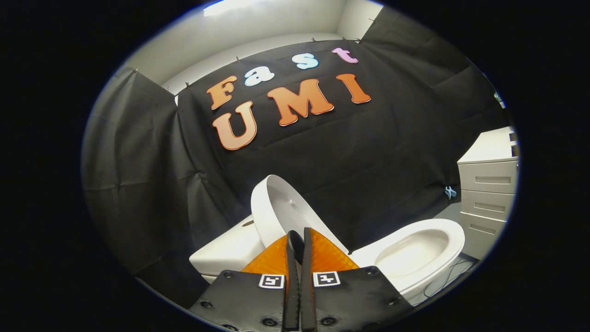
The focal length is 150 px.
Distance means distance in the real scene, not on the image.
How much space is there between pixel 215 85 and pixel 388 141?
58.12 inches

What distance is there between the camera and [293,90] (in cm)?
90.5

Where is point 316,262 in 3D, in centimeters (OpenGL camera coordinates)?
(1.2, -7.4, -9.0)

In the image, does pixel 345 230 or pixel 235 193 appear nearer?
pixel 345 230

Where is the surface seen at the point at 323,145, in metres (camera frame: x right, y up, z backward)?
(0.144, 0.187, -0.889)

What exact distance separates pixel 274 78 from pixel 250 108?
33.7 centimetres

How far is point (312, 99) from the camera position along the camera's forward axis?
901 millimetres

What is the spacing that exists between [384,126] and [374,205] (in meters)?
0.626

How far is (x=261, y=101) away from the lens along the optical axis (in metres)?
0.908

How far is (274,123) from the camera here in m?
0.900

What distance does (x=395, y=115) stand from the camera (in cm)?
91.0

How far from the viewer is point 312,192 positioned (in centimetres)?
88.4

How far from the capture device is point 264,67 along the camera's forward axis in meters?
0.923

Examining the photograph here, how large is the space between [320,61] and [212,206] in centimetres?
157.3

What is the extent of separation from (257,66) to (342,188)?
1280mm

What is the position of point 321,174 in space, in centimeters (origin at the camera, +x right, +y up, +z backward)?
(13.0, -1.7, -88.4)

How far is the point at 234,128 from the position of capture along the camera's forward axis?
3.017 feet

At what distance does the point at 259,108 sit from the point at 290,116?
235 mm

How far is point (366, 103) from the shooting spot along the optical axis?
2.996 feet
